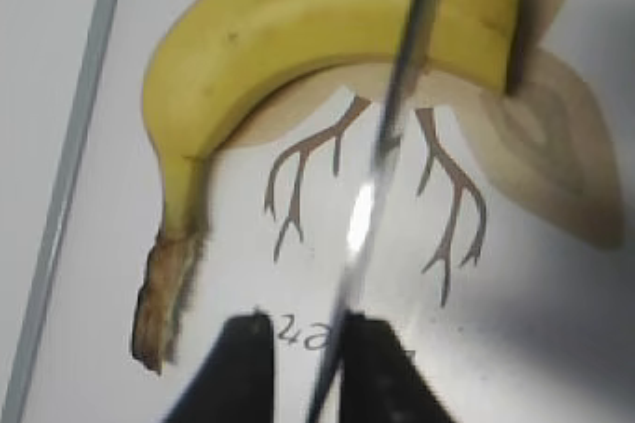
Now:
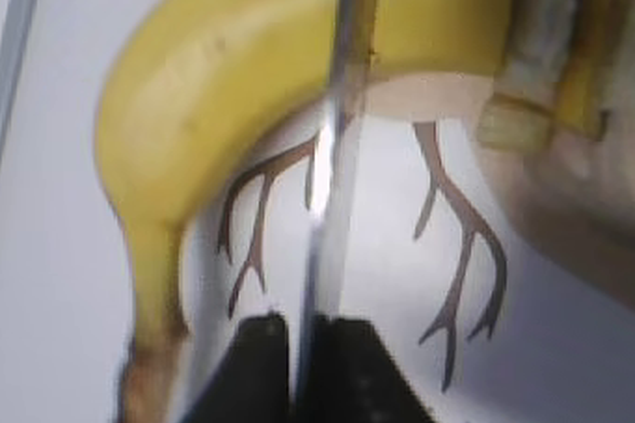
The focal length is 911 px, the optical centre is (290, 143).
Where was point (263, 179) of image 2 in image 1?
[299, 156]
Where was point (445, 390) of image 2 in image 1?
[443, 305]
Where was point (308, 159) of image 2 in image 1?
[334, 140]
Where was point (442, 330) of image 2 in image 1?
[439, 261]
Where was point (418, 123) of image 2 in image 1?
[419, 109]
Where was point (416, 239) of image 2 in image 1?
[418, 195]
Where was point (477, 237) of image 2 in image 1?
[464, 192]
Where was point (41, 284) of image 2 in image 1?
[120, 244]
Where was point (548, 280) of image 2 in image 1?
[517, 220]
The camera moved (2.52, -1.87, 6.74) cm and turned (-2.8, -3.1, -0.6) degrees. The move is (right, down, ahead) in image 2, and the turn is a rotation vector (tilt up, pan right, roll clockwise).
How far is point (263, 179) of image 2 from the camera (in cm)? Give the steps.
Match in image 1: (299, 156)
Lens distortion: small
Without the rotation = (299, 156) rotated by (2.8, 3.1, 0.6) degrees = (348, 112)
Parallax in x = 348 - 263 = 85 px
Pixels from centre = 348 - 290 = 58 px
Depth = (focal length · move right - pixels from centre · move ahead) / parallax = (911 · 2.52 - 58 · 6.74) / 85 = (2295.72 - 390.92) / 85 = 1904.8 / 85 = 22.4 cm
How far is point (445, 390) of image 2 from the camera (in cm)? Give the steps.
Match in image 1: (443, 305)
Lens distortion: small
Without the rotation = (443, 305) rotated by (2.8, 3.1, 0.6) degrees = (491, 263)
Parallax in y = 263 - 390 = -127 px
Pixels from centre = 263 - 143 = 120 px
Depth = (focal length · move down - pixels from centre · move ahead) / parallax = (911 · (-1.87) - 120 · 6.74) / (-127) = (-1703.57 - 808.8) / (-127) = -2512.37 / (-127) = 19.8 cm
